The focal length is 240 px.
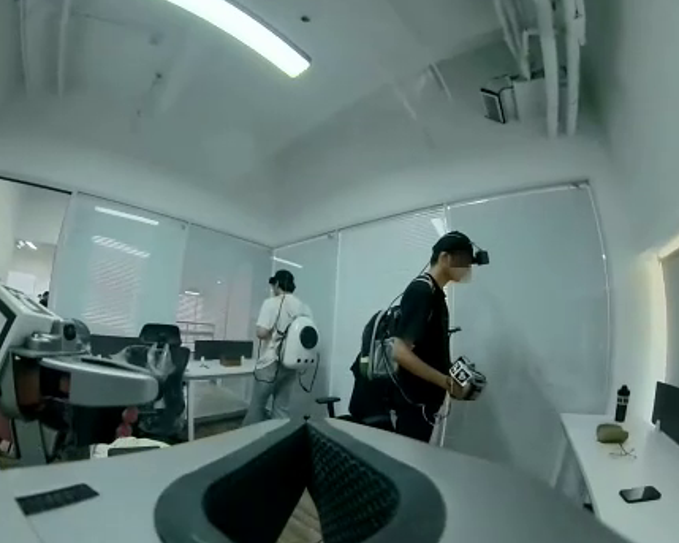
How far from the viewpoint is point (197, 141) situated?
2496 mm

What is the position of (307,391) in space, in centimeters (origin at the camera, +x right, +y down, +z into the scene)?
(-31.9, 128.3, 232.5)

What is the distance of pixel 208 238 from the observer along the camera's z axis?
2.54 m

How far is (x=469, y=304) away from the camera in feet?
5.53

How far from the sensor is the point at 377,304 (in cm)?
213.5

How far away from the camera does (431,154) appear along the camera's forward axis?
6.954 feet

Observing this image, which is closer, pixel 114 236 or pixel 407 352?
pixel 407 352

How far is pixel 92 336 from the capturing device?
1408 mm

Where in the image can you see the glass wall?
(538,320)

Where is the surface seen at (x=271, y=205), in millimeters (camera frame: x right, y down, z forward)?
(-942, -957, 3259)

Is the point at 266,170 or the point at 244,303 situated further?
the point at 266,170

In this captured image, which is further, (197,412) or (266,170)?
(266,170)

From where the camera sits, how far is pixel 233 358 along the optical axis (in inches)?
93.03

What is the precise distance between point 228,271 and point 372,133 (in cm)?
230.3

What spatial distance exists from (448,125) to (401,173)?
2.130 feet

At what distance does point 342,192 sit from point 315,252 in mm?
742

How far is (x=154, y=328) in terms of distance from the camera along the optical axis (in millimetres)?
1413

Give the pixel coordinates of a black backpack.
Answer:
(380, 342)

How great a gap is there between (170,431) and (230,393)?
3.752 feet
